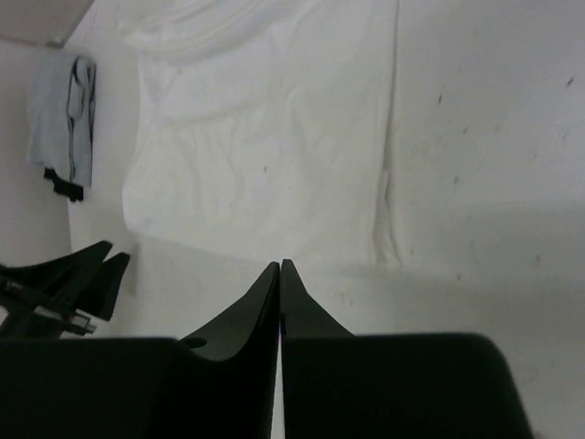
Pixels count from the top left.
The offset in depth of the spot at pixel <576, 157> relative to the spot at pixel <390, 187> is -0.06 m.
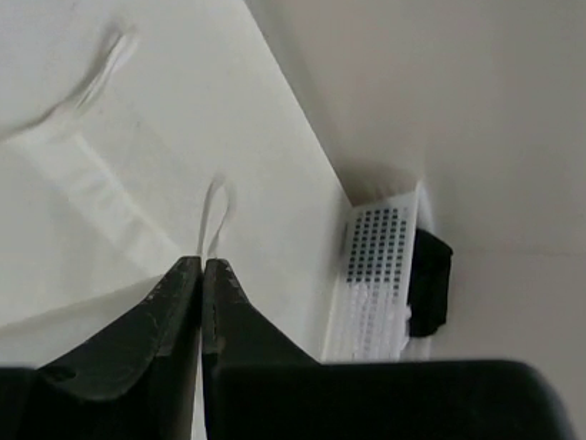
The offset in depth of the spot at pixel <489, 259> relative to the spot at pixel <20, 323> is 0.69 m.
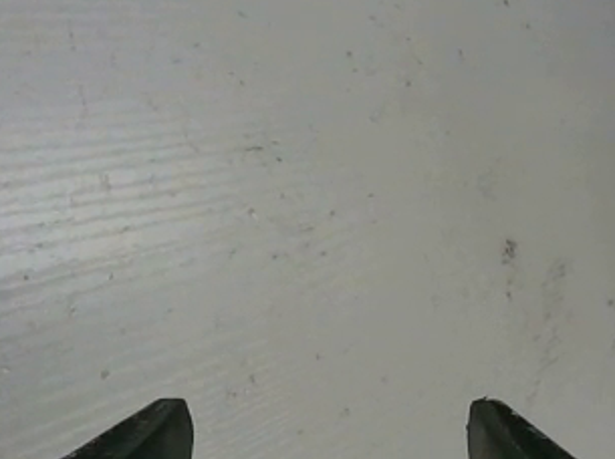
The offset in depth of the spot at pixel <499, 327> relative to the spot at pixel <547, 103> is -0.05 m.
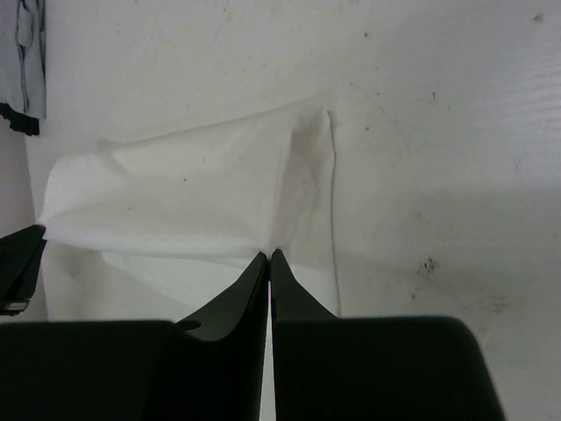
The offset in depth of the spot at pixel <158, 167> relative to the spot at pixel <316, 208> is 0.09 m.
